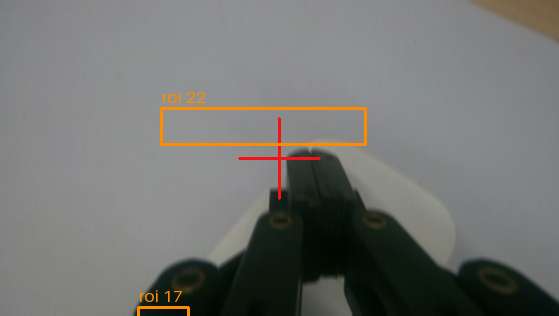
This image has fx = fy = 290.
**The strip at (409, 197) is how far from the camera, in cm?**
10.9

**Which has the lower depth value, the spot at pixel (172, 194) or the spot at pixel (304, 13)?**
spot at pixel (172, 194)

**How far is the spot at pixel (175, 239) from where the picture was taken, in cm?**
13.5

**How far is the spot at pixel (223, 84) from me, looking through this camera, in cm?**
17.7

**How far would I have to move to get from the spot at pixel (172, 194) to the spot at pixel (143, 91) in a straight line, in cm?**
7.3

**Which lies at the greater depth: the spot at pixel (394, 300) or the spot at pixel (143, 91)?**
spot at pixel (143, 91)

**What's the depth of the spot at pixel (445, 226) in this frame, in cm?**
10.3

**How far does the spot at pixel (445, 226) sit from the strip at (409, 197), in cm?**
1.5

